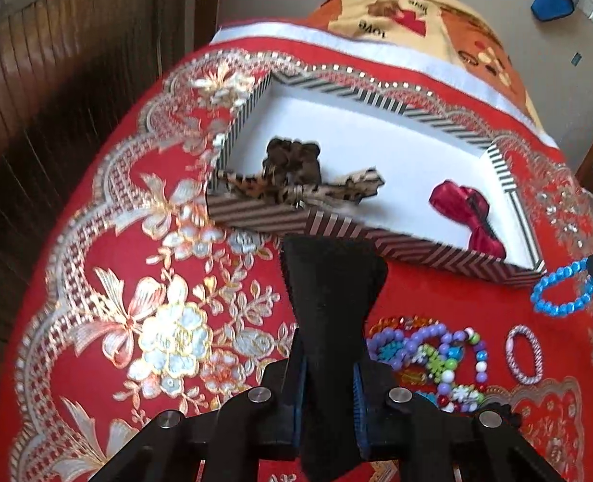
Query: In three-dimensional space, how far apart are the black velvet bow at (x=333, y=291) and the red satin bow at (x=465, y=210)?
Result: roughly 23.3 cm
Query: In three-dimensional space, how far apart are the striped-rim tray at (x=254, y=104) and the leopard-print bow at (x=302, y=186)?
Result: roughly 13.2 cm
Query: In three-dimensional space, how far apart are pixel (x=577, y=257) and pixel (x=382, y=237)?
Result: roughly 39.3 cm
